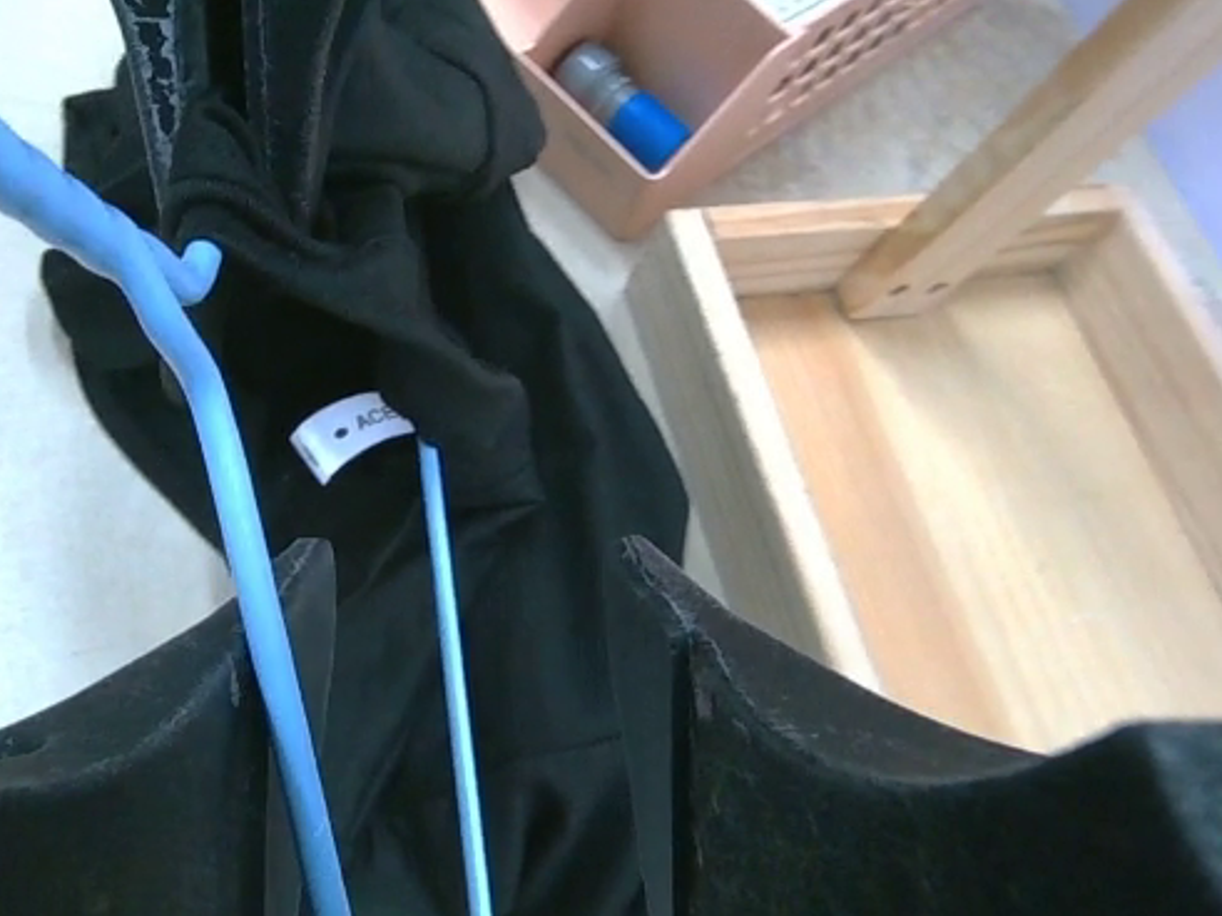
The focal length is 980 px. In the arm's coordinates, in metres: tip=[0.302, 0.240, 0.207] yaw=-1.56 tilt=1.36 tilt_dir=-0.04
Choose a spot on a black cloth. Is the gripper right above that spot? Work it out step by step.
Black cloth: at (379, 270)
Where the gripper would land: (372, 736)
Gap right in the image ~ -0.019 m
Gap up in the image ~ 0.028 m
Image right, in the arm's axes = (cos(yaw), sin(yaw)) = (cos(-1.56), sin(-1.56)) = (0.011, -1.000)
Image up, in the arm's axes = (-sin(yaw), cos(yaw)) = (1.000, 0.011)
Move = gap right * image right + gap up * image up = -0.019 * (0.011, -1.000) + 0.028 * (1.000, 0.011) = (0.028, 0.019) m
Goal = tip + move = (0.302, 0.240) + (0.028, 0.019) = (0.330, 0.259) m
Length of the move = sqrt(0.028**2 + 0.019**2) = 0.034 m
Lined up (within 0.02 m)? 0.034 >= 0.02, so no
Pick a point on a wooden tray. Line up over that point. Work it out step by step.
Wooden tray: at (984, 501)
Where the gripper would land: (372, 736)
Gap right in the image ~ 0.255 m
Gap up in the image ~ 0.108 m
Image right, in the arm's axes = (cos(yaw), sin(yaw)) = (cos(-1.56), sin(-1.56)) = (0.011, -1.000)
Image up, in the arm's axes = (-sin(yaw), cos(yaw)) = (1.000, 0.011)
Move = gap right * image right + gap up * image up = 0.255 * (0.011, -1.000) + 0.108 * (1.000, 0.011) = (0.111, -0.254) m
Goal = tip + move = (0.302, 0.240) + (0.111, -0.254) = (0.413, -0.014) m
Length of the move = sqrt(0.111**2 + (-0.254)**2) = 0.277 m
Lined up before the move (within 0.02 m)? 0.277 >= 0.02, so no
